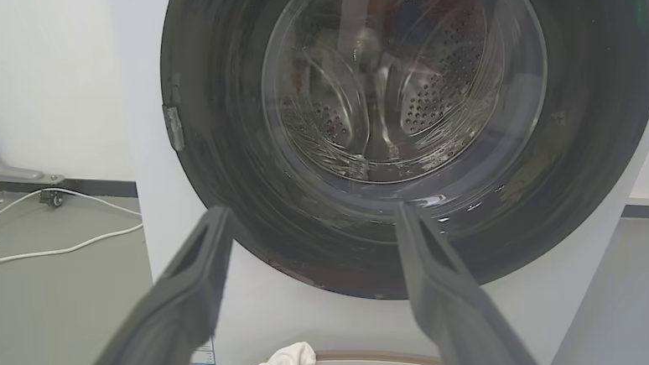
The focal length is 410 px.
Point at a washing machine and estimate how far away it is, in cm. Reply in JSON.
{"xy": [390, 51], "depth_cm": 46.0}
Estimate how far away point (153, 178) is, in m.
0.49
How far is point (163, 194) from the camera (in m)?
0.50
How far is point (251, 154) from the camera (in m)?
0.47
